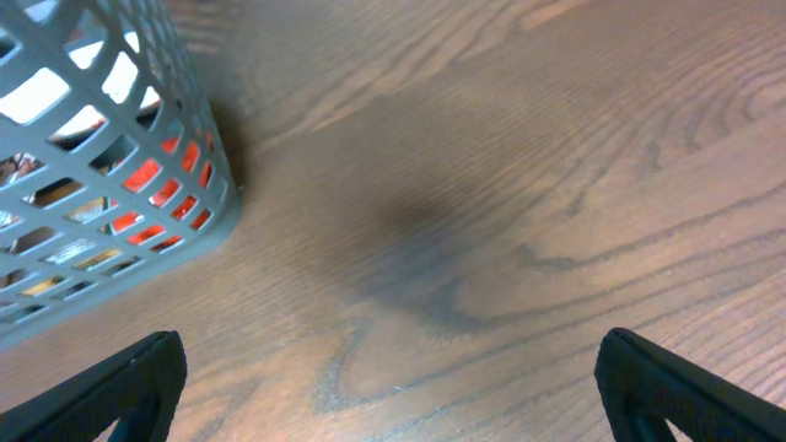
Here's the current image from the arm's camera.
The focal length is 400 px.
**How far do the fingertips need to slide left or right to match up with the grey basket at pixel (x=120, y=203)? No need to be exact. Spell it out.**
Six inches left

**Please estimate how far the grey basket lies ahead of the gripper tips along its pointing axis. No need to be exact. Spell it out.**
Five inches

